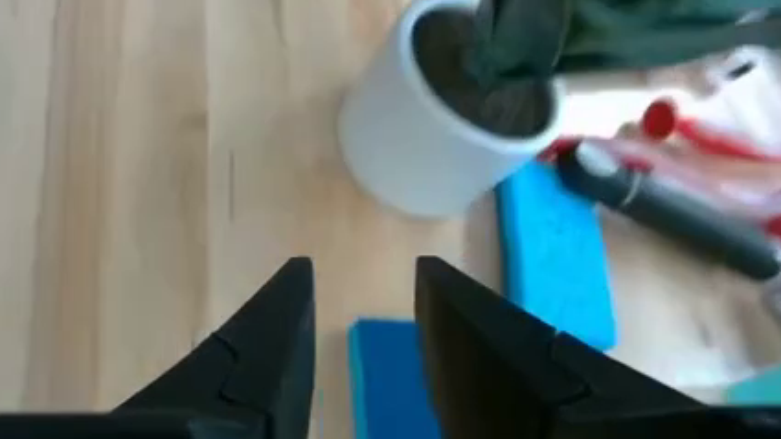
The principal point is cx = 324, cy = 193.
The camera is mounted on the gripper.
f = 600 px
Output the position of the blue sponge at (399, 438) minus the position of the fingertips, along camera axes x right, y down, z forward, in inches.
[0.9, 3.5, 5.7]
